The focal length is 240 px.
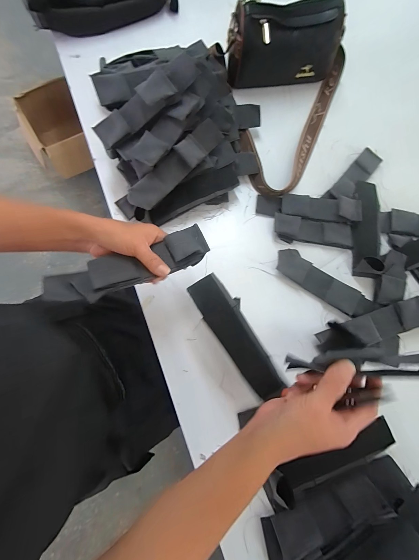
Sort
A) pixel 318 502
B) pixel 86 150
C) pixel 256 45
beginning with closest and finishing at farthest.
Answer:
pixel 318 502 < pixel 256 45 < pixel 86 150

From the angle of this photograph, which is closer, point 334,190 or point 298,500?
point 298,500

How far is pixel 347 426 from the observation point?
9.63 inches

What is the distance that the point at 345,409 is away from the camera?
0.251 m

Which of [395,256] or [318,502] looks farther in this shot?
[395,256]

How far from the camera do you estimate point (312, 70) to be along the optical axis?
0.483m

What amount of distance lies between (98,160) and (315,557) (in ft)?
2.327

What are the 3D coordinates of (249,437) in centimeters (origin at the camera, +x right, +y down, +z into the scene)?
(4.2, 15.1, 26.0)

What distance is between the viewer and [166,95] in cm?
34.8

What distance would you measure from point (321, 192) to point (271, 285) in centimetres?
22.9

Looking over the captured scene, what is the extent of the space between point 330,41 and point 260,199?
37.2cm

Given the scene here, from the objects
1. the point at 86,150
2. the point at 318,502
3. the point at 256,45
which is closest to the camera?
the point at 318,502

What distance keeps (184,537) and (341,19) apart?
81.5 cm

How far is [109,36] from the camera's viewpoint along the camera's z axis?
57.8 centimetres

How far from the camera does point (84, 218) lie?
0.295 m

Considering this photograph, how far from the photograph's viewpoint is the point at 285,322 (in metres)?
0.429

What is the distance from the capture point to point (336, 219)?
0.448 meters

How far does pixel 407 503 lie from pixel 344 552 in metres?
0.110

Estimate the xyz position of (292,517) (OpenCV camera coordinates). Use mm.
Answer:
(115, 313, 367)

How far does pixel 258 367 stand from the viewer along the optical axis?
0.341 m

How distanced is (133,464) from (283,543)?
24.5 centimetres

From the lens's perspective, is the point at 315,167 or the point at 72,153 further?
the point at 72,153

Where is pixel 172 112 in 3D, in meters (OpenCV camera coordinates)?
(-0.060, -0.279, 0.369)
